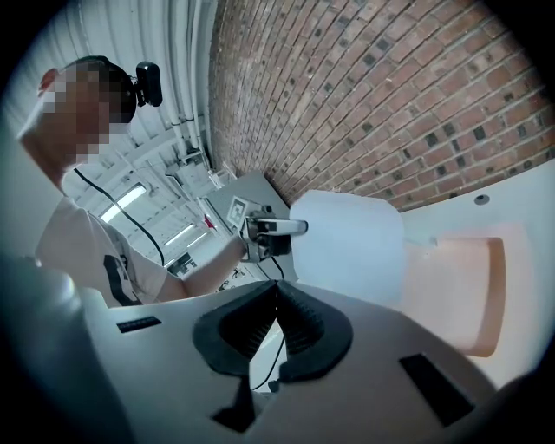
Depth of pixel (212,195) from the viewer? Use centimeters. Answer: About 89.9cm.
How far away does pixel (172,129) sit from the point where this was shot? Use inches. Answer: About 54.9in.
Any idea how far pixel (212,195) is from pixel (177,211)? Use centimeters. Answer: About 337.1cm.
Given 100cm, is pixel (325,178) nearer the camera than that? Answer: Yes.
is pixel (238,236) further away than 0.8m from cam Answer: No.
